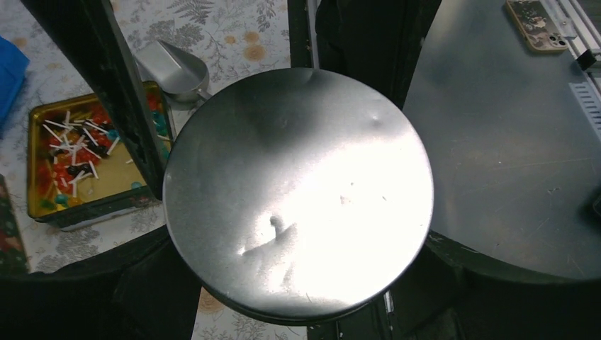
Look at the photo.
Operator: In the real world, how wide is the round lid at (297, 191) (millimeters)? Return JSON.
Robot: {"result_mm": 79}
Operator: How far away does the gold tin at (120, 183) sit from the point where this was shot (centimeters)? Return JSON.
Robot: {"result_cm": 41.9}
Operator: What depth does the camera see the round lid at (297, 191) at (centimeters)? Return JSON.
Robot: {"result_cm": 9.0}
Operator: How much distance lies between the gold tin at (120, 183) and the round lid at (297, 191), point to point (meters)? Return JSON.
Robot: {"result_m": 0.414}
